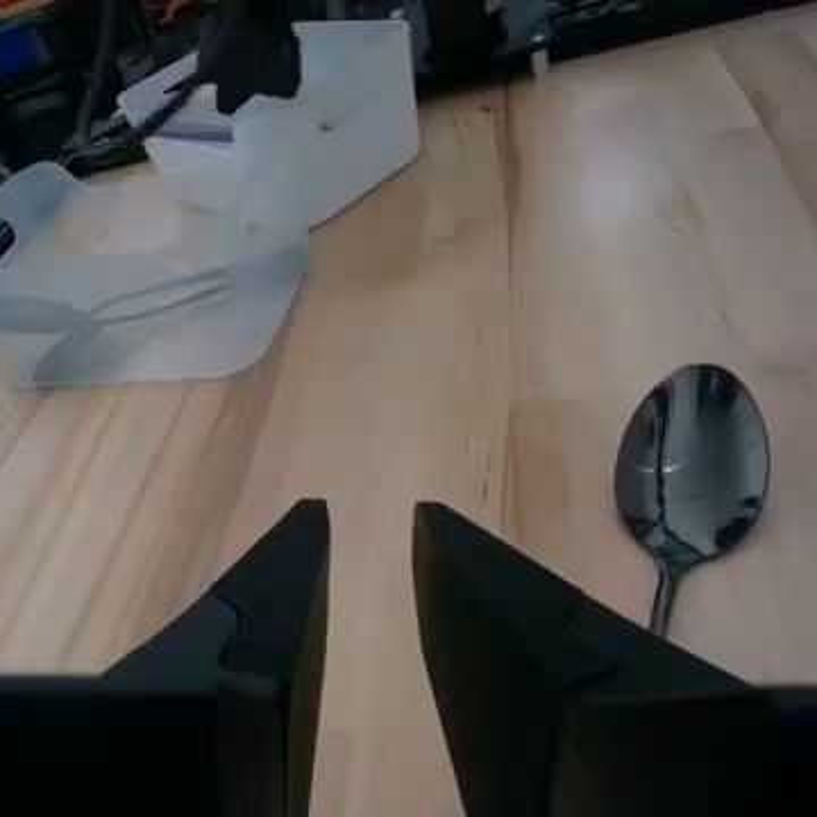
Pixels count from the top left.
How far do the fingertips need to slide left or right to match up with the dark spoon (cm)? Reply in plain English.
The lateral shift required before the jaws line up with the dark spoon is 10.7 centimetres to the right.
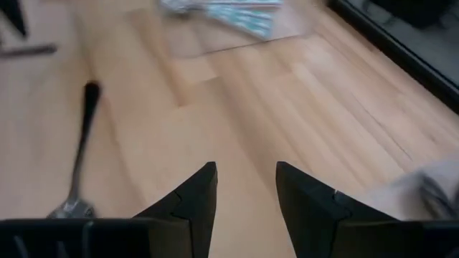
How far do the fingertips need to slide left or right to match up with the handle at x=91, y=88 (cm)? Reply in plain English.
The lateral shift required before the jaws line up with the handle at x=91, y=88 is 17.1 centimetres to the left.
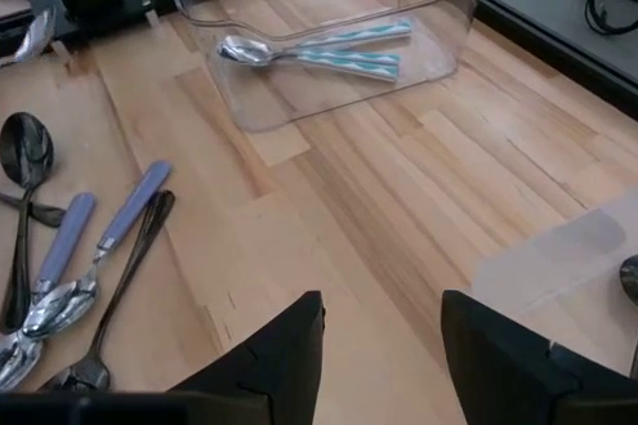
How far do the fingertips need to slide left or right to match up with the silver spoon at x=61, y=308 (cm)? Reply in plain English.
The lateral shift required before the jaws line up with the silver spoon at x=61, y=308 is 20.0 centimetres to the left.
